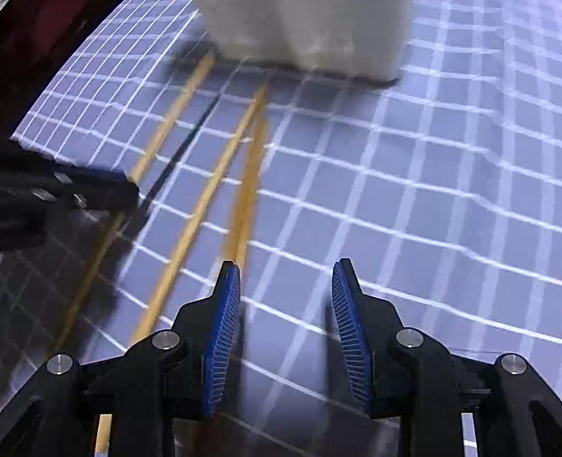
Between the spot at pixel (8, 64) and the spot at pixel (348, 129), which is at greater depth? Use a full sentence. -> Measured from the camera, the farther of the spot at pixel (8, 64) and the spot at pixel (348, 129) is the spot at pixel (8, 64).
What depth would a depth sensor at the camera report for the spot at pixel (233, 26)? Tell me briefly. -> The spot at pixel (233, 26) sits 201mm from the camera.
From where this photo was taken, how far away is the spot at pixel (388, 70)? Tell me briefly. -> The depth of the spot at pixel (388, 70) is 186mm.
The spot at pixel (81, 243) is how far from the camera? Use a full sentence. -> Relative to the camera, the spot at pixel (81, 243) sits at a depth of 206mm.
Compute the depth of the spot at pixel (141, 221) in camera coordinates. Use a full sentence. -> The camera is separated from the spot at pixel (141, 221) by 201mm.
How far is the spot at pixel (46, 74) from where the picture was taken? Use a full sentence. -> The camera is separated from the spot at pixel (46, 74) by 1079mm.
